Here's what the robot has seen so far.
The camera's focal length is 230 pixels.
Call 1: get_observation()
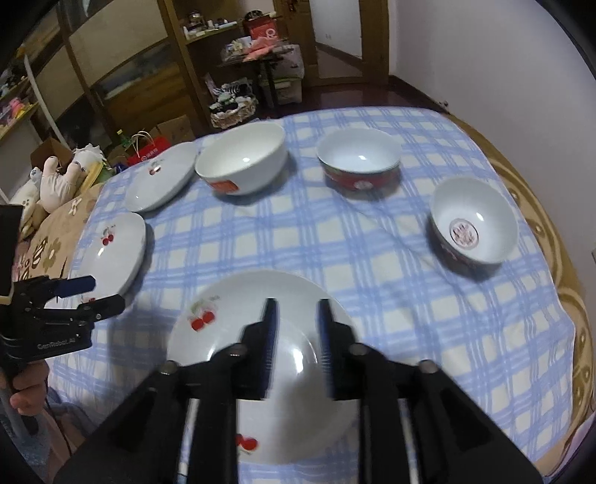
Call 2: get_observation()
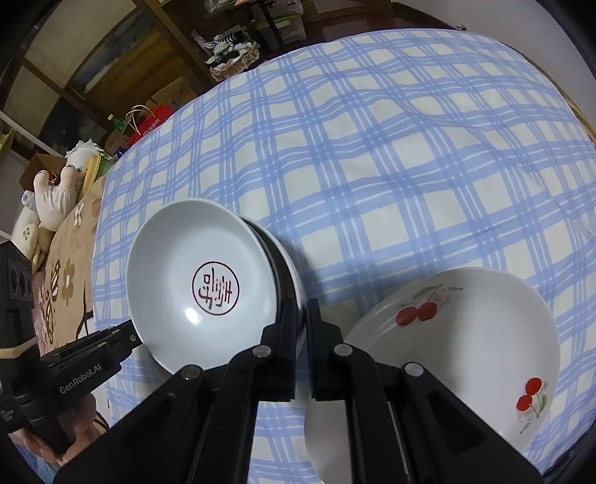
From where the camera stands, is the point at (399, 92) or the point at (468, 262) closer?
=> The point at (468, 262).
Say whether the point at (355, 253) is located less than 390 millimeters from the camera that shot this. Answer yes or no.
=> Yes.
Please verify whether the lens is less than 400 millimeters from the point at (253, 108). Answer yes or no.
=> Yes.
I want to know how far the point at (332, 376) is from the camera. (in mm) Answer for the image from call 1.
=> 67 millimeters.
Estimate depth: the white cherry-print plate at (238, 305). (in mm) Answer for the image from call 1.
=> 223 millimeters.
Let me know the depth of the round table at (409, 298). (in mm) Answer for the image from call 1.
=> 197 millimeters.
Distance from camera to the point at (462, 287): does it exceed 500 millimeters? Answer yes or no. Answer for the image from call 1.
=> No.
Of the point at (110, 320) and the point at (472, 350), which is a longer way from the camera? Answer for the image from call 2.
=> The point at (110, 320).
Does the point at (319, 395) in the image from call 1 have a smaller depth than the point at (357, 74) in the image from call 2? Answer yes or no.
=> Yes.
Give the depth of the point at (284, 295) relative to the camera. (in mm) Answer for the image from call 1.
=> 218 millimeters.
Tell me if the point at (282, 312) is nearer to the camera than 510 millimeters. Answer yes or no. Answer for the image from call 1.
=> Yes.
